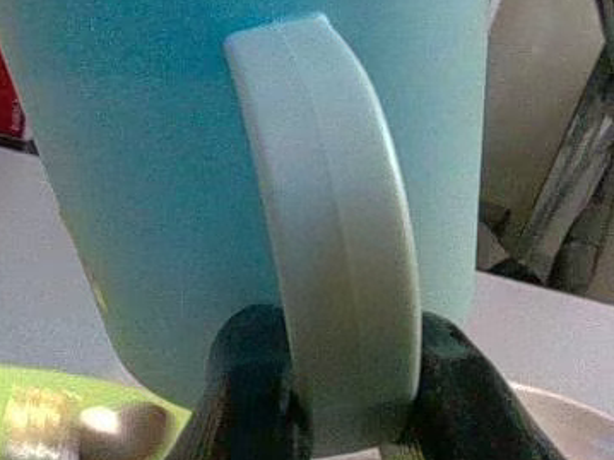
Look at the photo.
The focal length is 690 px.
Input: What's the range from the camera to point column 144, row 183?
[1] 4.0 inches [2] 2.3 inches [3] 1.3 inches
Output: 1
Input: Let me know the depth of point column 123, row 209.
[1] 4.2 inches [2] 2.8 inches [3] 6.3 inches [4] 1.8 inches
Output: 1
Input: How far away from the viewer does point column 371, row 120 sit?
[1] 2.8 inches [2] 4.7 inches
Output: 1
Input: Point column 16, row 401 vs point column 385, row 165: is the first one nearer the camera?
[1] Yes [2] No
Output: 2
